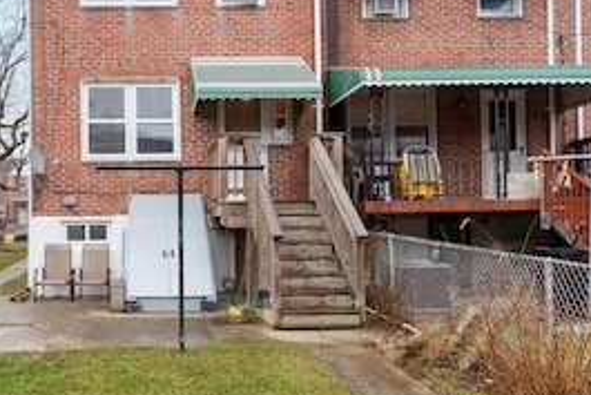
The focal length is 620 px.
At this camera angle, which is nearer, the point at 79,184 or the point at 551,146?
the point at 79,184

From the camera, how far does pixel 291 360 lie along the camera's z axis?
22.7 feet

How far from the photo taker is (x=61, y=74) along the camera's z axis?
1166 cm

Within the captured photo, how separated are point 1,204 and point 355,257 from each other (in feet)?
228

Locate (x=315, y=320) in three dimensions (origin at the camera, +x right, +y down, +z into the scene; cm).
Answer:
(21, 170, 876)

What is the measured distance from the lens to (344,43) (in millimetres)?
13829

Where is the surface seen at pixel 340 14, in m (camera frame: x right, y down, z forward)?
(0.81, -3.86, 13.88)

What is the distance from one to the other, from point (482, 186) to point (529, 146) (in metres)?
1.31

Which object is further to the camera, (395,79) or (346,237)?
(395,79)

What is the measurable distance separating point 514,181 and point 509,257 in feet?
21.0

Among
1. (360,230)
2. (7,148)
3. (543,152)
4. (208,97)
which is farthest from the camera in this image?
(7,148)

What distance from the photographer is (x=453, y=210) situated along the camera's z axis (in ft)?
38.8

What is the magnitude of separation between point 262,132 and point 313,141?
160cm

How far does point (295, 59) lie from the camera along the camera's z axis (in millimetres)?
12742

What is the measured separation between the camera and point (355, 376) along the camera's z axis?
6.57 metres

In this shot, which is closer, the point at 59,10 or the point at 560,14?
the point at 59,10

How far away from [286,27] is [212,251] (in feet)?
15.6

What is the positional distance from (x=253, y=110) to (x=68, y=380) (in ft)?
25.7

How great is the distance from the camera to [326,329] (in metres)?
8.73

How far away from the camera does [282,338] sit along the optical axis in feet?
26.7

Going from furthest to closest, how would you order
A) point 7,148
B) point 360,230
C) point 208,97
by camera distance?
point 7,148 → point 208,97 → point 360,230

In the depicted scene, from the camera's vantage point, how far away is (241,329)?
8.71 m

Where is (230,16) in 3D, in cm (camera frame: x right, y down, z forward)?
(-138, -359, 1259)
